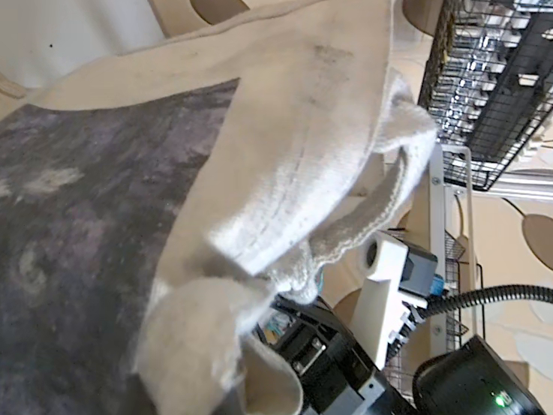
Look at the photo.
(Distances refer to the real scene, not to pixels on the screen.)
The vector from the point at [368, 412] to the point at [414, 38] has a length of 442 millimetres.
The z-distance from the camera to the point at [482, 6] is 379 millimetres.
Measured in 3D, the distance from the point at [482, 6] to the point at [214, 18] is 375 millimetres.
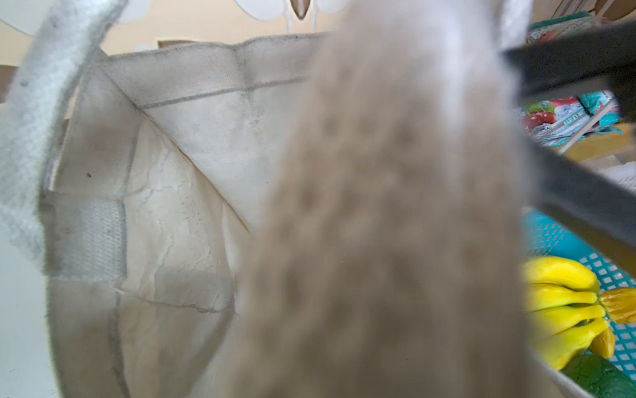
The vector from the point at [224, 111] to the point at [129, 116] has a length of 49 millimetres.
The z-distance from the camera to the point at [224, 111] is 189 millimetres.
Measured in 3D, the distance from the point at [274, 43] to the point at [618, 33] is 149 millimetres.
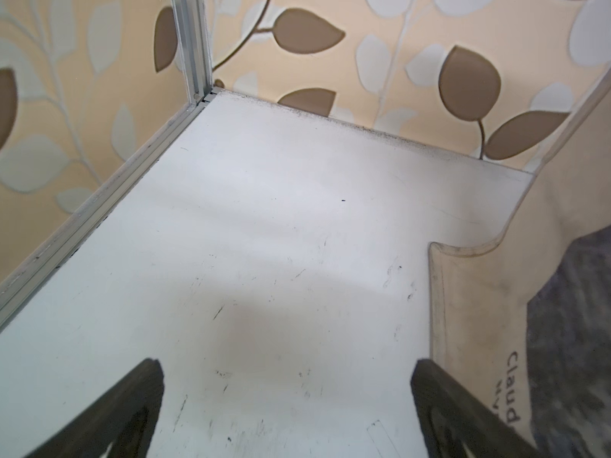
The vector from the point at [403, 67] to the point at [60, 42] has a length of 423 millimetres.
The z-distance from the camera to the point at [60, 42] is 231 millimetres.
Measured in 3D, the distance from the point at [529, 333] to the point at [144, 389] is 216 millimetres.
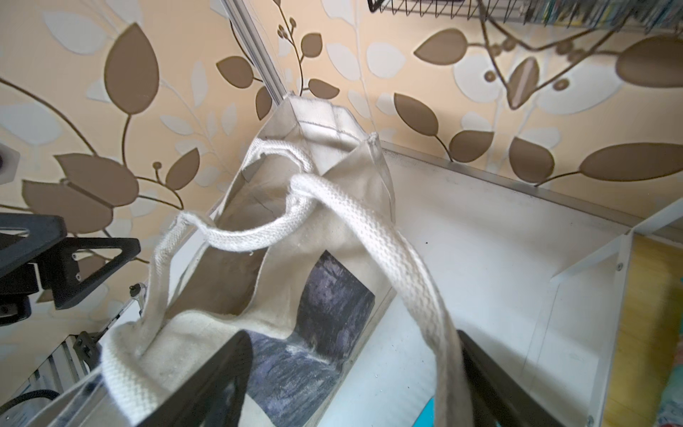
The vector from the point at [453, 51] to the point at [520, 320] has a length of 389 millimetres.
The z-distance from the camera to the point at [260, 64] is 635 millimetres.
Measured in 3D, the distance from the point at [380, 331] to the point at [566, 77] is 424 millimetres.
